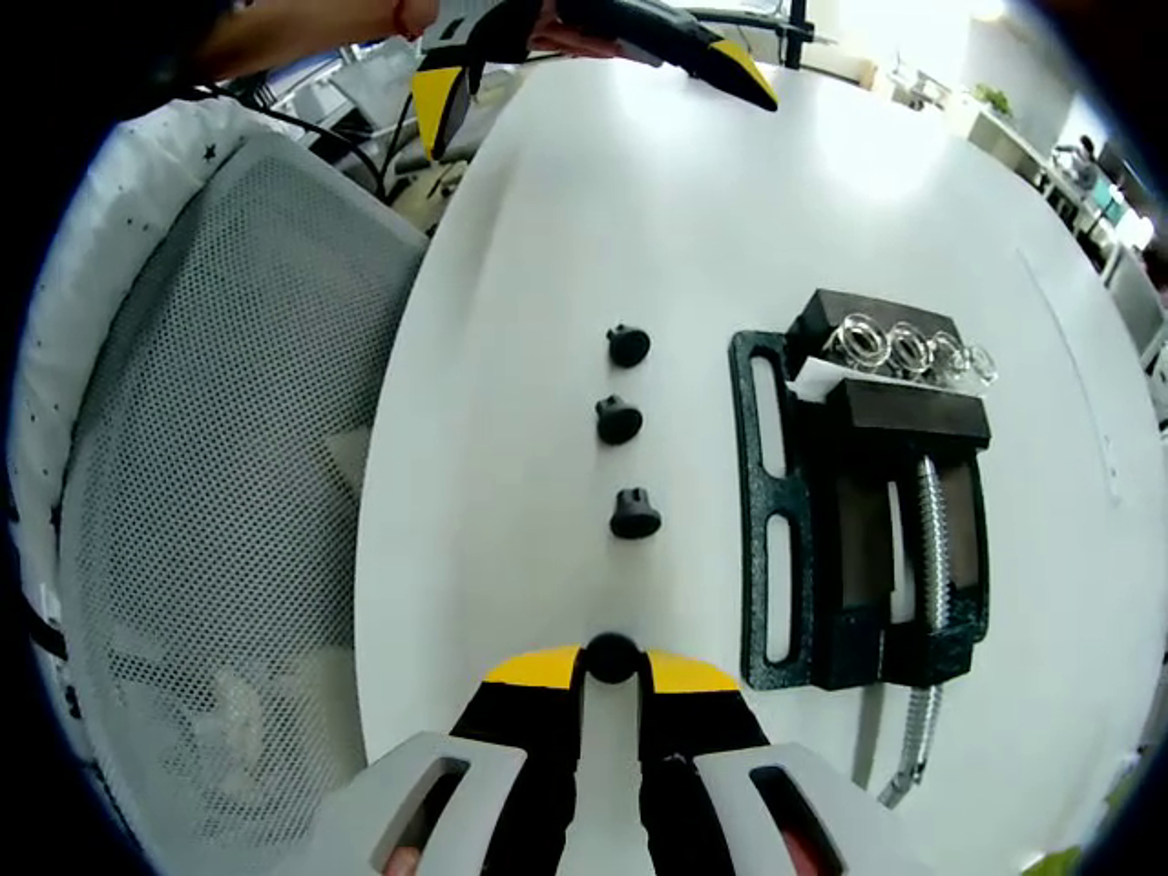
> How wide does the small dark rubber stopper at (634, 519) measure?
1.6 cm
